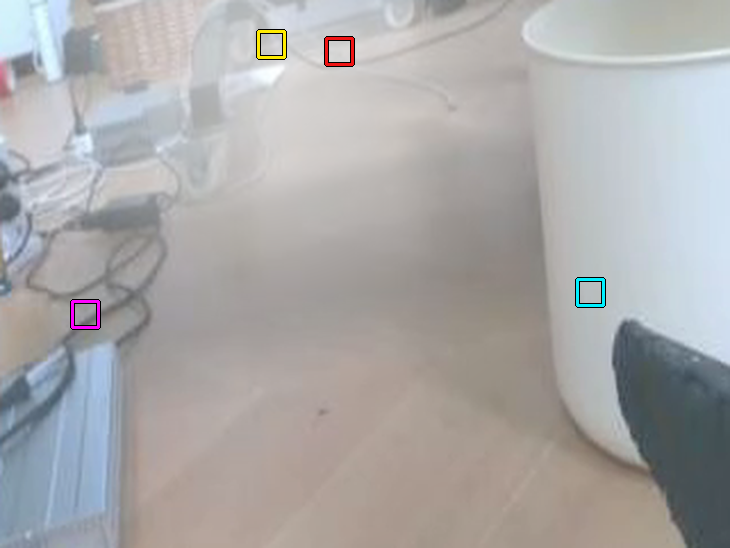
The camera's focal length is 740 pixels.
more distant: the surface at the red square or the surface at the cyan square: The surface at the red square
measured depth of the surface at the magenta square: 97.7 centimetres
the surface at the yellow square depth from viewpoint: 196.1 centimetres
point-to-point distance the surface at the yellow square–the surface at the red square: 23.5 centimetres
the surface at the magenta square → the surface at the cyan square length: 68.2 centimetres
